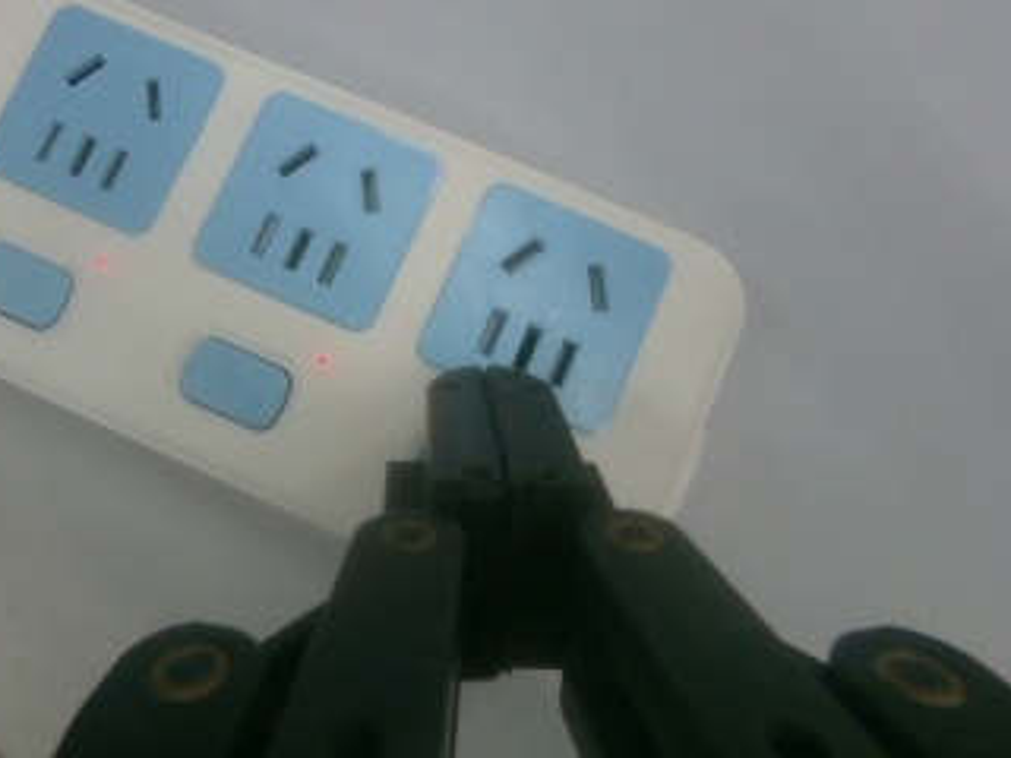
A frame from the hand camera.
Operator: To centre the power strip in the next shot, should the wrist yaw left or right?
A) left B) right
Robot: A)
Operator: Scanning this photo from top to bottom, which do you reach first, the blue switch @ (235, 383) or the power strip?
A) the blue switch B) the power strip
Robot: B)
